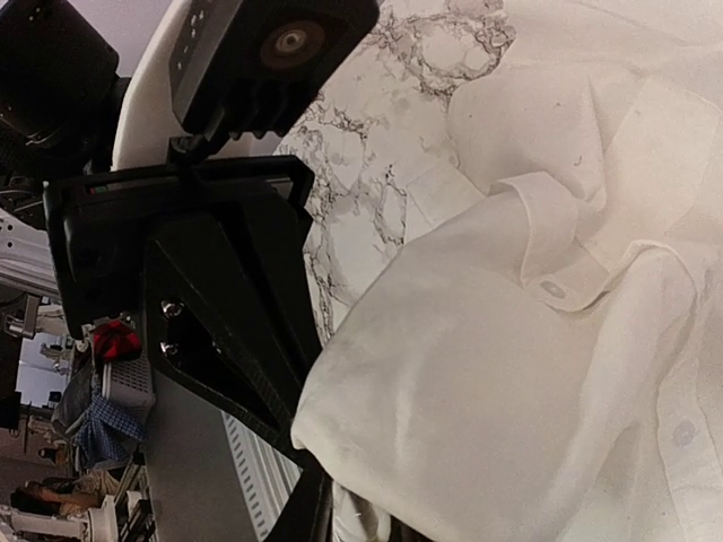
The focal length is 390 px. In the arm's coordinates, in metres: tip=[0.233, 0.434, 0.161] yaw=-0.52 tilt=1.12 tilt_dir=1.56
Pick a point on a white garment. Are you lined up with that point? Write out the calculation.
White garment: at (517, 386)
Going straight down, the gripper lands at: (538, 439)
Offset right in the image ~ 0.037 m, ignoring height (the point only appears left of the landing spot because of the viewpoint)
Offset up in the image ~ 0.018 m
Image right, in the arm's axes = (cos(yaw), sin(yaw)) = (cos(-0.52), sin(-0.52)) = (0.868, -0.497)
Image up, in the arm's axes = (-sin(yaw), cos(yaw)) = (0.497, 0.868)
Move = offset right * image right + offset up * image up = 0.037 * (0.868, -0.497) + 0.018 * (0.497, 0.868) = (0.041, -0.003) m
Target = tip + move = (0.233, 0.434) + (0.041, -0.003) = (0.274, 0.431) m
Length of the move = sqrt(0.041**2 + (-0.003)**2) = 0.041 m
Lined up (within 0.02 m)? 0.041 >= 0.02, so no
